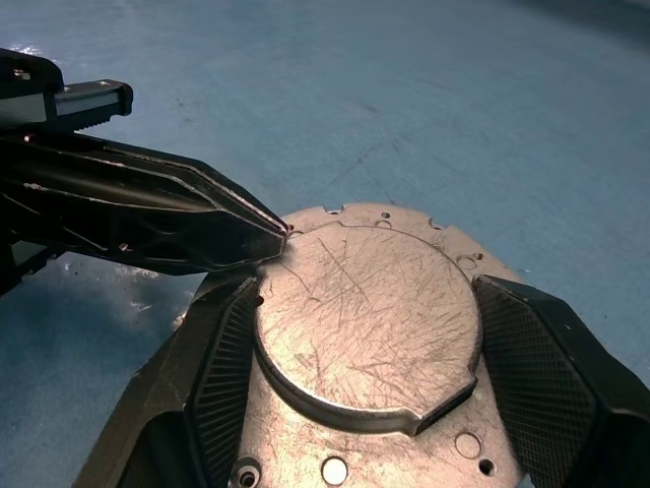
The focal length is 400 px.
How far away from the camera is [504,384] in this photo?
8.3 centimetres

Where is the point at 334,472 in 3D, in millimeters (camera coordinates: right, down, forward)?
(2, 43, 74)

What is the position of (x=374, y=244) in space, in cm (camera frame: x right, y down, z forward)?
(1.4, 0.0, 11.0)

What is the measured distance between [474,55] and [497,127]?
10.4 cm

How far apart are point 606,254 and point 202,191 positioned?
0.173 metres

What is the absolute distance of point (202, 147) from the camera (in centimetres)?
21.1

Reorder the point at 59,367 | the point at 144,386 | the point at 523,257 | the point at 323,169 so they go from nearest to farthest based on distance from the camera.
1. the point at 144,386
2. the point at 59,367
3. the point at 523,257
4. the point at 323,169

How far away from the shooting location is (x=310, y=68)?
0.918 feet

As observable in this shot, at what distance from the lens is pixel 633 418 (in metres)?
0.057

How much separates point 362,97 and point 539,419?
223mm

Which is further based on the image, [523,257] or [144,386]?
[523,257]

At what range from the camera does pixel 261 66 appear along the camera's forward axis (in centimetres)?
27.7

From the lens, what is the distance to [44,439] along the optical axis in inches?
4.44

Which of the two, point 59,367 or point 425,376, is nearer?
point 425,376

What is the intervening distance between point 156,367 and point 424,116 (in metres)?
0.221

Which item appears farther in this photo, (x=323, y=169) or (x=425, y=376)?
(x=323, y=169)

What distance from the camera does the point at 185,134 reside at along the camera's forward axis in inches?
8.60

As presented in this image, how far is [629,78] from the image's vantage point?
11.63 inches

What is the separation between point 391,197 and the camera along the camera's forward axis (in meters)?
0.191

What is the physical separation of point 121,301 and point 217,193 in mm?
74

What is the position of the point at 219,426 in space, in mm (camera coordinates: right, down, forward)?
(-18, 32, 71)

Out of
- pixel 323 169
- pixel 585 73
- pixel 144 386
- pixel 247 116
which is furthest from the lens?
pixel 585 73

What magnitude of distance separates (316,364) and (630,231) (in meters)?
0.179
